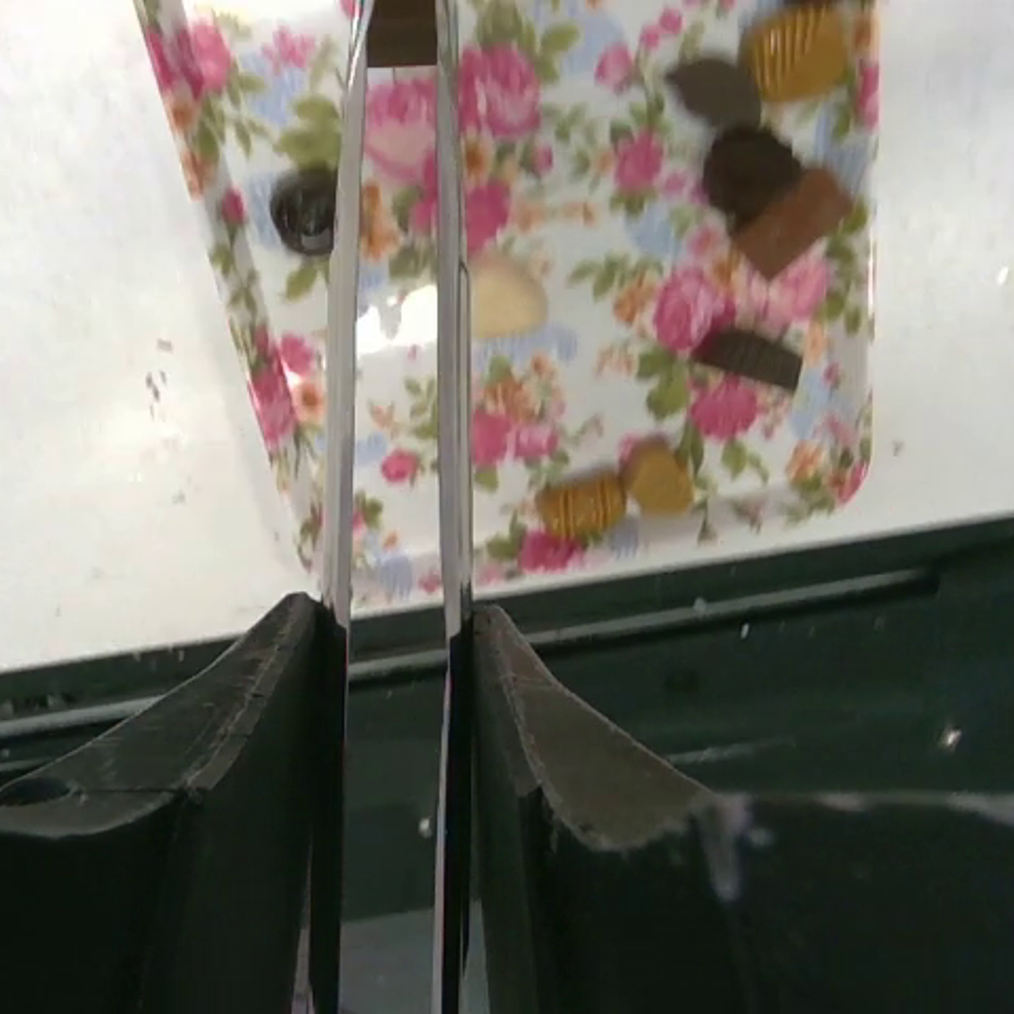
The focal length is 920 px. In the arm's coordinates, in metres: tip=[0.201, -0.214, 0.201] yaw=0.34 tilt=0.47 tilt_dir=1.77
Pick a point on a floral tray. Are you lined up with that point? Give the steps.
Floral tray: pixel (586, 142)
Where the gripper would land: (382, 344)
Offset right in the picture ≈ 0.067 m
Offset up in the picture ≈ 0.066 m
Picture right, in the arm's axes = (cos(yaw), sin(yaw)) = (cos(0.34), sin(0.34)) = (0.943, 0.333)
Picture up, in the arm's axes = (-sin(yaw), cos(yaw)) = (-0.333, 0.943)
Move = offset right × picture right + offset up × picture up = 0.067 × (0.943, 0.333) + 0.066 × (-0.333, 0.943) = (0.041, 0.085) m
New position = tip + move = (0.201, -0.214) + (0.041, 0.085) = (0.242, -0.129) m
Length of the move = √(0.041² + 0.085²) = 0.094 m
Lined up (within 0.02 m)? 0.094 ≥ 0.02, so no
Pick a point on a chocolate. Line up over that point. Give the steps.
Chocolate: pixel (803, 216)
Where the gripper would land: (382, 344)
Offset right in the picture ≈ 0.136 m
Offset up in the picture ≈ 0.045 m
Picture right, in the arm's axes = (cos(yaw), sin(yaw)) = (cos(0.34), sin(0.34)) = (0.943, 0.333)
Picture up, in the arm's axes = (-sin(yaw), cos(yaw)) = (-0.333, 0.943)
Move = offset right × picture right + offset up × picture up = 0.136 × (0.943, 0.333) + 0.045 × (-0.333, 0.943) = (0.113, 0.088) m
New position = tip + move = (0.201, -0.214) + (0.113, 0.088) = (0.314, -0.126) m
Length of the move = √(0.113² + 0.088²) = 0.143 m
Lined up to begin with (within 0.02 m)? 0.143 ≥ 0.02, so no
